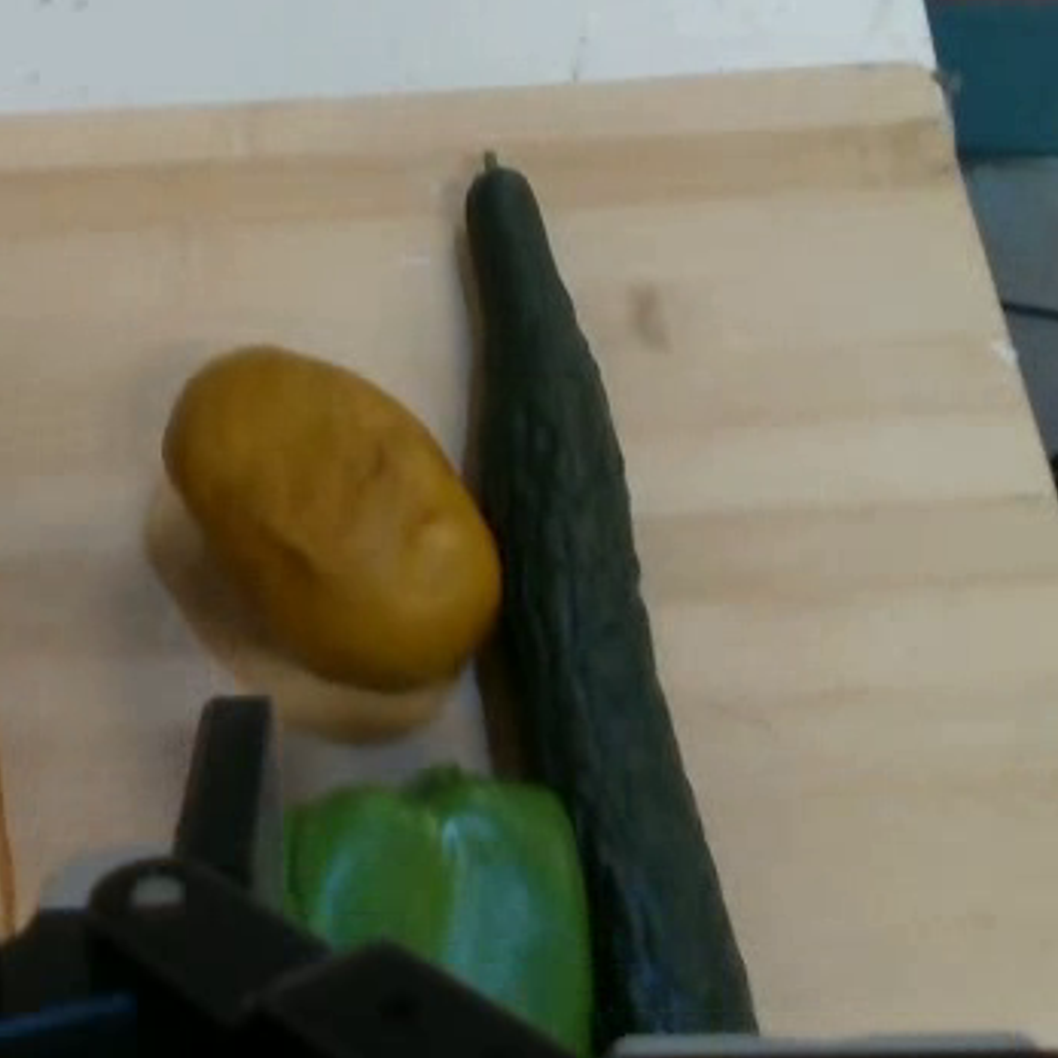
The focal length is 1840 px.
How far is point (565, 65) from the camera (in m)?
0.551
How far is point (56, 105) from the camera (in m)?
0.540
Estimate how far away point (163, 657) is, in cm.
43.7
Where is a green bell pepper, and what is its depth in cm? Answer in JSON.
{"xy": [449, 867], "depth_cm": 35.1}
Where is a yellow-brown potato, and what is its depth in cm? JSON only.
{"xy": [327, 501], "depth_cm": 39.1}
